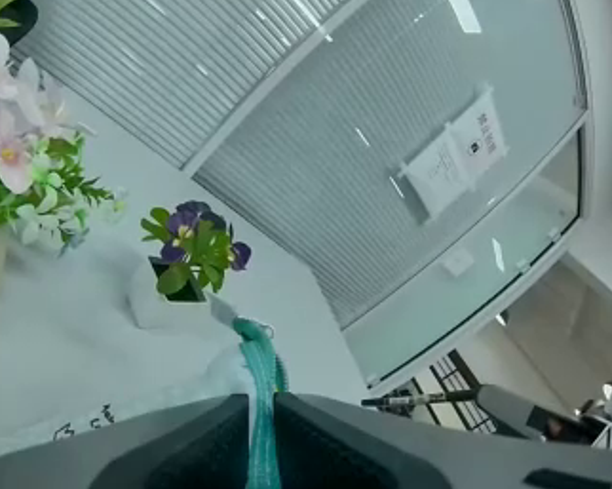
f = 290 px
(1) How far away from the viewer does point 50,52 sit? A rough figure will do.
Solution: Approximately 47cm.
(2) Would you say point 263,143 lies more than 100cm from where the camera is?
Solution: No.
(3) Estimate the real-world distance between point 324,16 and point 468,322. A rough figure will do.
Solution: Approximately 202cm.
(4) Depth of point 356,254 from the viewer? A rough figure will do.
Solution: Approximately 120cm.
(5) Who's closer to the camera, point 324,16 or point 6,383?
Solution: Point 6,383.
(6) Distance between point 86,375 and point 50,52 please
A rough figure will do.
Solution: Approximately 79cm.
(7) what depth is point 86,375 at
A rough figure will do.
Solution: Approximately 20cm.
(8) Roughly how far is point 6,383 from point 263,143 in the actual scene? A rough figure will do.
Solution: Approximately 81cm.
